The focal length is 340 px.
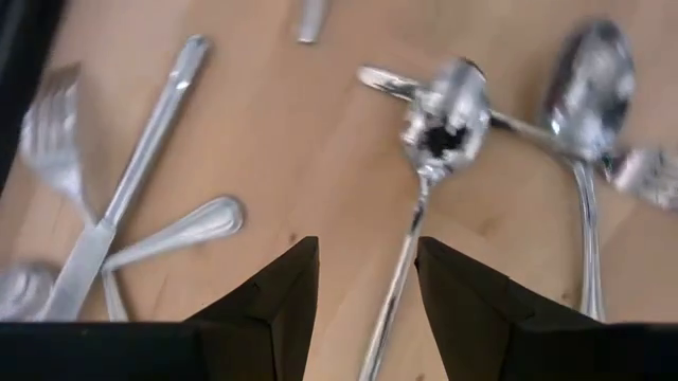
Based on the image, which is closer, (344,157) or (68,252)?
(344,157)

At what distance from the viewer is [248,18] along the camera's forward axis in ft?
0.563

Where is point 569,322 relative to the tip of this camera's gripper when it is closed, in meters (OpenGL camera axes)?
(0.028, -0.003, 0.052)

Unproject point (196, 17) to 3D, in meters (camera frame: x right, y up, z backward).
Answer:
(-0.075, 0.091, -0.175)

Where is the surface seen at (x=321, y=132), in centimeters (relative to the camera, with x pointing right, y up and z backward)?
(-1.0, 3.1, -17.5)

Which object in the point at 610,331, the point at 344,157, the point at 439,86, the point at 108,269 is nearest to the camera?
the point at 610,331

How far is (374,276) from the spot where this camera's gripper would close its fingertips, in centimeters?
7.6

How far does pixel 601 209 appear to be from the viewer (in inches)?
6.32

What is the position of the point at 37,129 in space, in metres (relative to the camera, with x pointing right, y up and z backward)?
(-0.168, 0.036, -0.188)

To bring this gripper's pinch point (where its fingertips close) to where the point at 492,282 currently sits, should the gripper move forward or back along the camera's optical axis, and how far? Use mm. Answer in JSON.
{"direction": "back", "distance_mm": 37}

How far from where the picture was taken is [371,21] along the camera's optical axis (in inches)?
6.46

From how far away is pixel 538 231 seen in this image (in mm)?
166

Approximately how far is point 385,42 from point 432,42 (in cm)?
2.2

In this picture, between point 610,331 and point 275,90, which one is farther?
point 275,90

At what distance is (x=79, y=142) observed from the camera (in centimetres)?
18.6

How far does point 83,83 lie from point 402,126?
0.177m

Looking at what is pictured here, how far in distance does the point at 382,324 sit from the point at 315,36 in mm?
152

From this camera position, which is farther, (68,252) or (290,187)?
(68,252)

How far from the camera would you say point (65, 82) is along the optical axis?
188 millimetres

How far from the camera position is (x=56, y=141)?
184mm

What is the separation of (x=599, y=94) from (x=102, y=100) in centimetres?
24.4

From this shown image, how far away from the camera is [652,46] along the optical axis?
5.87 inches

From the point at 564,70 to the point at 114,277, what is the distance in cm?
25.4

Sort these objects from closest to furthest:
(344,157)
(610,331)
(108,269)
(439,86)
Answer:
(610,331) → (439,86) → (344,157) → (108,269)

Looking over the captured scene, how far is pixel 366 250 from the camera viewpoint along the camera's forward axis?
17.9 centimetres

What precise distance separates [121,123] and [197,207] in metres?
0.063

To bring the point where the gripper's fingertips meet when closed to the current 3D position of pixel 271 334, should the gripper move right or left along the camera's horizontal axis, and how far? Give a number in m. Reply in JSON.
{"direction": "left", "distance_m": 0.021}
